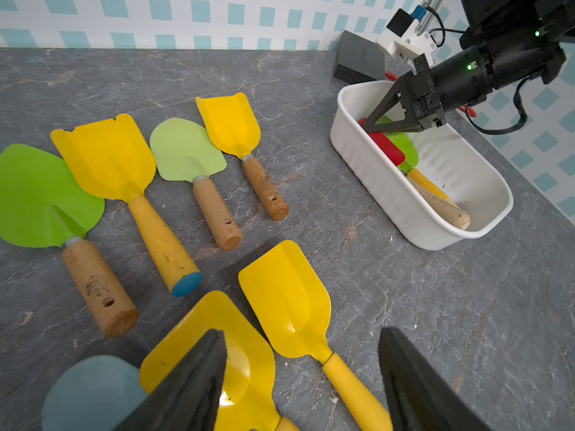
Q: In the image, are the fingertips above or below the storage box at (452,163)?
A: In the image, the fingertips are below the storage box at (452,163).
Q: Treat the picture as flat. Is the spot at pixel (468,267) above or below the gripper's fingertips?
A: The spot at pixel (468,267) appears above the gripper's fingertips in the picture.
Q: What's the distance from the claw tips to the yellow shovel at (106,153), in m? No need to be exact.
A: Roughly 0.27 m.
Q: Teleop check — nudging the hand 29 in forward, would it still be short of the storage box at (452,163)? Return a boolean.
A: False
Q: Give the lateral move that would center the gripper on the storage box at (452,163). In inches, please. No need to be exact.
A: 9 in right or so.
